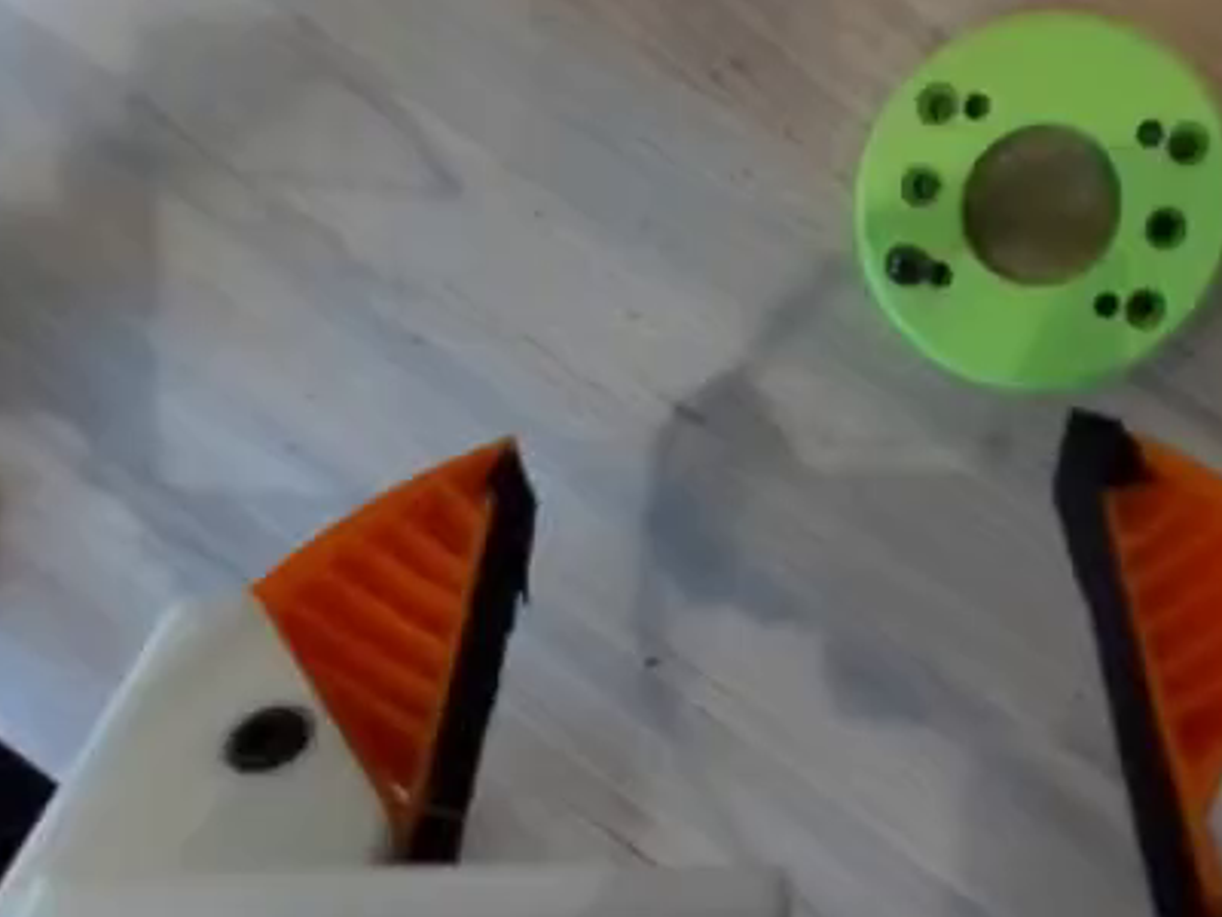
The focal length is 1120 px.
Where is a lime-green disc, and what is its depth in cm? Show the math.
Location: (1046, 200)
Edge pixels: (909, 338), (1181, 66)
Span in pixels = sqrt((1181 - 909)**2 + (338 - 66)**2) = 385 px
True span ~ 9.2 cm
Distance = focal length * true span / span in pixels = 1120 * 9.2 / 385 = 26.8 cm
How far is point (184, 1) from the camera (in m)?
0.330
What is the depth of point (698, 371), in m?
0.317
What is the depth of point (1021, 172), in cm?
28.8
